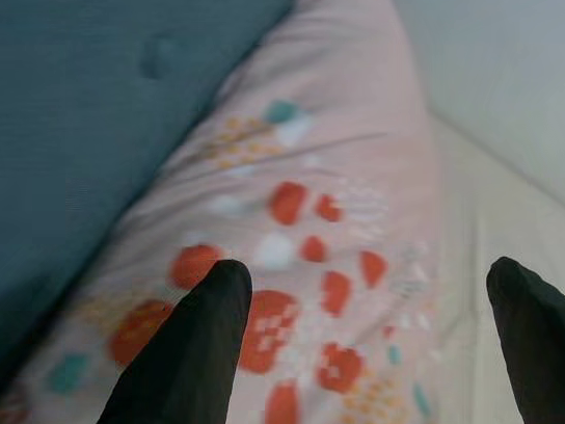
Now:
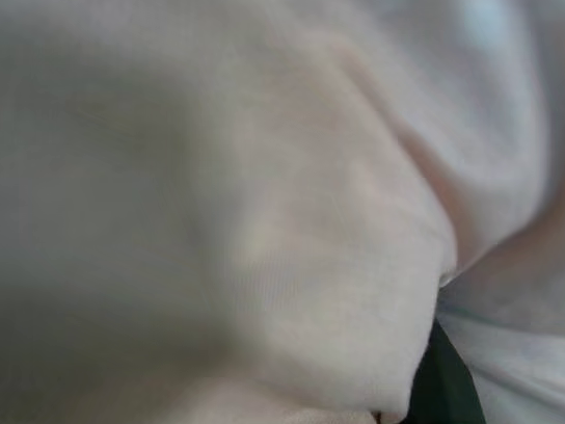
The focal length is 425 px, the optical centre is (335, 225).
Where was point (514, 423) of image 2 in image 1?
out of view
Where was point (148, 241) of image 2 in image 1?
out of view
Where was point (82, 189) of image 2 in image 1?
out of view
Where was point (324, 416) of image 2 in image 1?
out of view
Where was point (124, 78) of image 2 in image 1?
out of view
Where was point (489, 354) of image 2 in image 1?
out of view
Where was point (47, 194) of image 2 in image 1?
out of view
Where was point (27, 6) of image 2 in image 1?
out of view
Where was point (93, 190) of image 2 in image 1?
out of view
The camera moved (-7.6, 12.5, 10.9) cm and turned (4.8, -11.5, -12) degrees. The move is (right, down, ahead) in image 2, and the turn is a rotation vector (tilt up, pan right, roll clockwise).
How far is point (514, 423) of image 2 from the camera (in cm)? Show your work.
Same point in image 1: out of view, so can't triangulate
Depth ≈ 8.9 cm
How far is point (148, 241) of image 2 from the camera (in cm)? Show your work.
Same point in image 1: out of view, so can't triangulate
Depth ≈ 6.0 cm
